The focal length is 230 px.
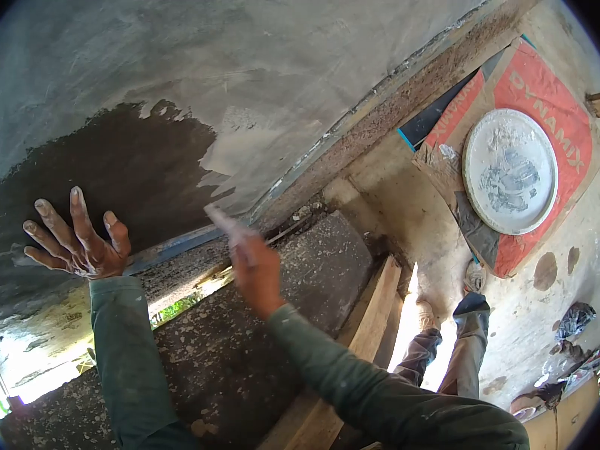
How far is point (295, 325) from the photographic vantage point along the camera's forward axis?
1.126 ft

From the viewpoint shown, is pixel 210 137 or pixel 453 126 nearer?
pixel 210 137

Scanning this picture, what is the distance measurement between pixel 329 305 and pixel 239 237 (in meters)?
0.39

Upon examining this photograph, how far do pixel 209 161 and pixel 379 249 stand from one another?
856 millimetres

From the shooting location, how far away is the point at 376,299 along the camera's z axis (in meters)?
0.66

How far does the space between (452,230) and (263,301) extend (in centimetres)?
83.8

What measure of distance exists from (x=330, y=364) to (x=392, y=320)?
2.002 feet

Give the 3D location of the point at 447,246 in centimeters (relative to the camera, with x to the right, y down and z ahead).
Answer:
(62.9, 9.0, 83.5)

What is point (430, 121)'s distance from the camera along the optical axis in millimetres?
451

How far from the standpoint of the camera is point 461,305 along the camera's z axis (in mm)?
736

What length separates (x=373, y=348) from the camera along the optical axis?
0.53m

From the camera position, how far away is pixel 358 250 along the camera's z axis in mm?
942

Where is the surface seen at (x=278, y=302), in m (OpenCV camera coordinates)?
(-0.035, 0.125, 0.358)

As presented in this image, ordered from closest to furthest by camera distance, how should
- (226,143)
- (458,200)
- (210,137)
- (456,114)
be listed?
(210,137)
(226,143)
(456,114)
(458,200)

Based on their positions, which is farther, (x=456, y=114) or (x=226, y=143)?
(x=456, y=114)

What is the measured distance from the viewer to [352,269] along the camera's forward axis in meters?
0.82

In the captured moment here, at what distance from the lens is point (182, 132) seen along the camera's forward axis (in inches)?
7.58

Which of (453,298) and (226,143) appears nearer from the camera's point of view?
(226,143)

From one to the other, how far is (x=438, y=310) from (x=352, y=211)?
0.63 meters

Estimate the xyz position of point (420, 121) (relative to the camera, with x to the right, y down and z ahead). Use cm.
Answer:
(29.3, -24.9, 46.1)

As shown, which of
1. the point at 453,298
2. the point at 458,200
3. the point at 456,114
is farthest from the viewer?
the point at 453,298

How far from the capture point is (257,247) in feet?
1.14

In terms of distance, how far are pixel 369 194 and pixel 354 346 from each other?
0.64 meters
